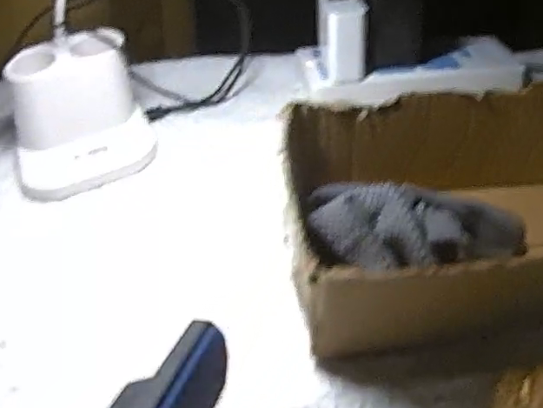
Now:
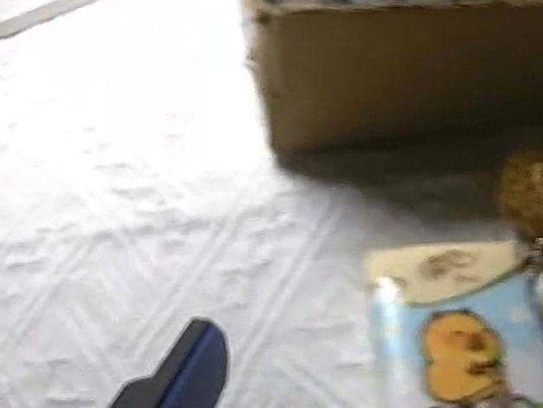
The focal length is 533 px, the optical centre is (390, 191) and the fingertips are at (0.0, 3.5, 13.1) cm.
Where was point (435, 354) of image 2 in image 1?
out of view
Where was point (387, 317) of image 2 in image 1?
out of view
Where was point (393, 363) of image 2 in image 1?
out of view
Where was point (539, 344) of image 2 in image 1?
out of view
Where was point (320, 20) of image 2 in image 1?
[357, 284]
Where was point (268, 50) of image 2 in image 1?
[317, 299]
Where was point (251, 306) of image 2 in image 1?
out of view
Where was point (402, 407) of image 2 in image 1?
out of view
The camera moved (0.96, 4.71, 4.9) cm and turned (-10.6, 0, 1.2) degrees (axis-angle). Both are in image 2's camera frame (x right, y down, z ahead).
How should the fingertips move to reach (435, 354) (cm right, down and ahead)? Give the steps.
Same point in image 1: out of view, so can't triangulate
Estimated depth ≈ 12.5 cm
Right of the camera ≈ 1.1 cm
Down from the camera ≈ 4.0 cm
Offset = (right, down, depth) − fingertips = (1.1, 4.0, 12.5) − (0.0, 3.5, 13.1) = (1.1, 0.5, -0.6) cm
Between the fingers? yes
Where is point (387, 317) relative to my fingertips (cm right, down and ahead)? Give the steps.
Same point in image 1: out of view, so can't triangulate
Estimated depth ≈ 13.3 cm
Right of the camera = (x − centre x) × depth ÷ focal length = (387 − 390) × 13.3 ÷ 533 = -0.1 cm
Down from the camera = (y − centre y) × depth ÷ focal length = (317 − 191) × 13.3 ÷ 533 = 3.1 cm
Offset = (right, down, depth) − fingertips = (-0.1, 3.1, 13.3) − (0.0, 3.5, 13.1) = (-0.1, -0.4, 0.2) cm
Between the fingers? yes
